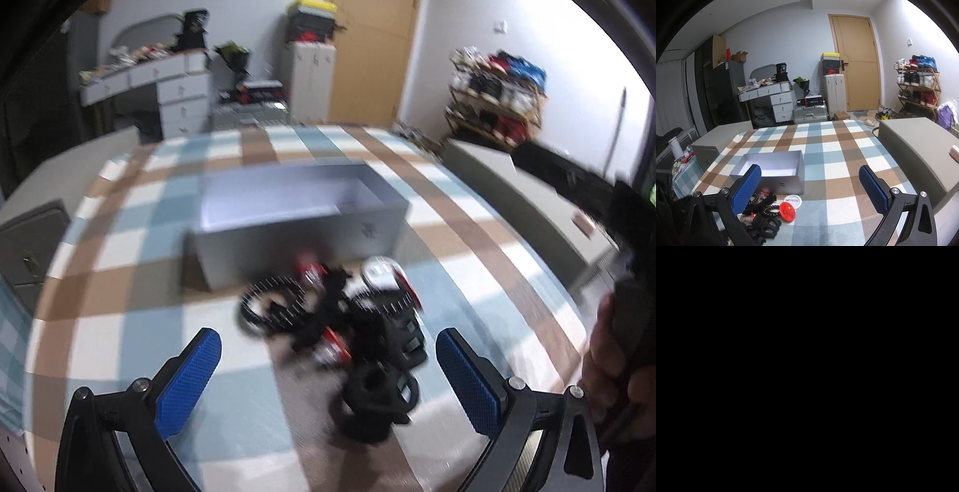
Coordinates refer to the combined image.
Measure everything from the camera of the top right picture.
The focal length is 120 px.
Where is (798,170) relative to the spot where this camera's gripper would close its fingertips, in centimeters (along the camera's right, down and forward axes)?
(-2.6, 4.3, 9.6)

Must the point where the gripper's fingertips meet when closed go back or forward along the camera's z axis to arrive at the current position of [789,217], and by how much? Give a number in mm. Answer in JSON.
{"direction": "forward", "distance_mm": 40}

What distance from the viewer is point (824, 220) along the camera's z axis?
0.561ft

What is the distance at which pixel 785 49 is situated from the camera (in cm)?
173.5

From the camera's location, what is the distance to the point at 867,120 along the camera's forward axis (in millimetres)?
1486

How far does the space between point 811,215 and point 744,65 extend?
8.649 ft

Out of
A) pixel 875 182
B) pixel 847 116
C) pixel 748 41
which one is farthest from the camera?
pixel 748 41

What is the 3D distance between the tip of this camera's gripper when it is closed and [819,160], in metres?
0.224

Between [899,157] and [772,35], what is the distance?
2547 mm

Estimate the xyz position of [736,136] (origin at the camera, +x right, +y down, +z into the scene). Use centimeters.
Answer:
(-41.8, 3.0, 56.8)

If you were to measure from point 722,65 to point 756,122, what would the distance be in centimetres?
129.7

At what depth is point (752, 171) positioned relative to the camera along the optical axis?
8.9 centimetres

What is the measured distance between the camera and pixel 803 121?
156.5 centimetres

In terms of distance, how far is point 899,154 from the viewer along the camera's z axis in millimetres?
287

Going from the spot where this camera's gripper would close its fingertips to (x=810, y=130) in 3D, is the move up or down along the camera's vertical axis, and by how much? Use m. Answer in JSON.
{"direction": "up", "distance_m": 0.042}

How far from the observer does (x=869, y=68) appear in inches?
71.80

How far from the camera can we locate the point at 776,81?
66.49 inches

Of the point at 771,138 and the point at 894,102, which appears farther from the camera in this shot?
the point at 894,102

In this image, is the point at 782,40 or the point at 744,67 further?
the point at 744,67

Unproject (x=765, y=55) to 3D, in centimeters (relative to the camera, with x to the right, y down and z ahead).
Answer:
(-86.1, -145.6, 176.9)

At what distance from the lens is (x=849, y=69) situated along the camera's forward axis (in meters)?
1.877

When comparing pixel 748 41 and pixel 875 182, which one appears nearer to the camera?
pixel 875 182

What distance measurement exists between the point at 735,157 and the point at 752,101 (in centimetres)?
196.4

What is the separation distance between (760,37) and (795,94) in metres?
1.468

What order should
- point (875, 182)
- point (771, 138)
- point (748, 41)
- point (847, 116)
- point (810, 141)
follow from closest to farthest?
1. point (875, 182)
2. point (810, 141)
3. point (771, 138)
4. point (847, 116)
5. point (748, 41)

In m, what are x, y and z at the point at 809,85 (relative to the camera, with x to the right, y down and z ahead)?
(-0.022, -0.849, 2.008)

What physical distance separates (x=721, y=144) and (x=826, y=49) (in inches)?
84.09
